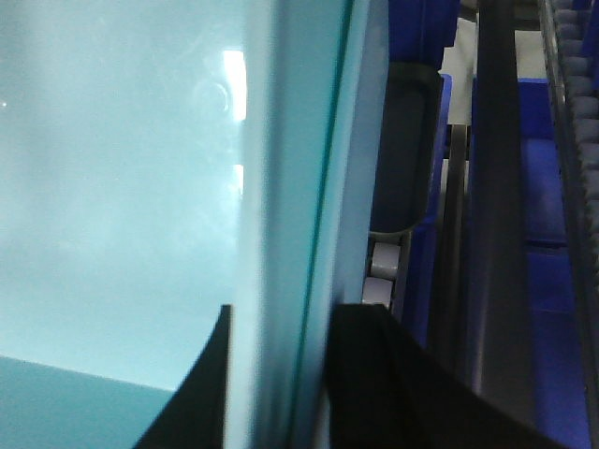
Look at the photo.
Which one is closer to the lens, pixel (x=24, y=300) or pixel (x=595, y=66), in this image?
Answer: Pixel (x=24, y=300).
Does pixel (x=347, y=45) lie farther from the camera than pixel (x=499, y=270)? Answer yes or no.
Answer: No.
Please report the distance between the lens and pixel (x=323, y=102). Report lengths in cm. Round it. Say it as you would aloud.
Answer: Nine centimetres.
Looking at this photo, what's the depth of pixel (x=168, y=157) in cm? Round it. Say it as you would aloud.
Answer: Twenty centimetres.
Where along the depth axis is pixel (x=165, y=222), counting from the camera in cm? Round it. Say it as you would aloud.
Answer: Twenty centimetres.
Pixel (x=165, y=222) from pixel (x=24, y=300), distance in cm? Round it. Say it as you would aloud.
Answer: Eight centimetres.
